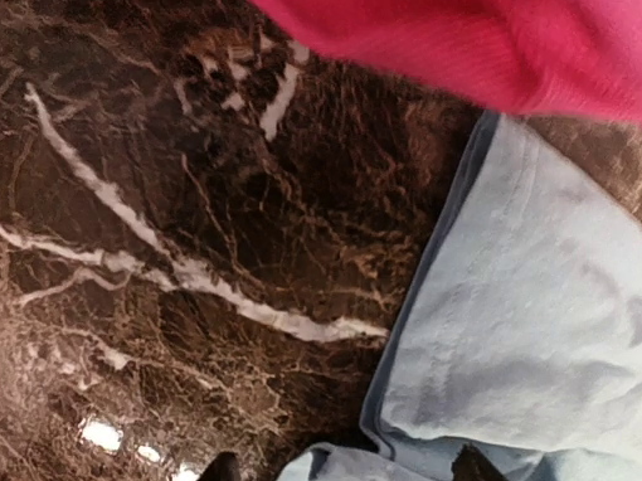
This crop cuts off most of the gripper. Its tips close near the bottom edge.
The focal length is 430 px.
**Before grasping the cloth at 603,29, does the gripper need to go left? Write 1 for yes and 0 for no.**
0

